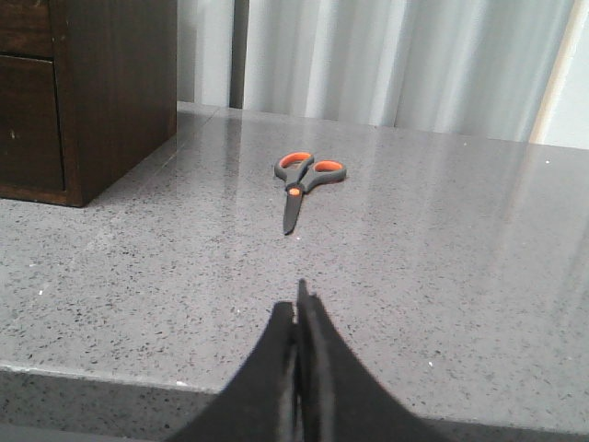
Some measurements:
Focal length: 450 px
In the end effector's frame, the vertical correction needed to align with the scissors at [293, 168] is 2.7 in down.
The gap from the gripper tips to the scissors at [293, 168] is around 16.4 in.
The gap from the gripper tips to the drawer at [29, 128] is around 12.3 in.
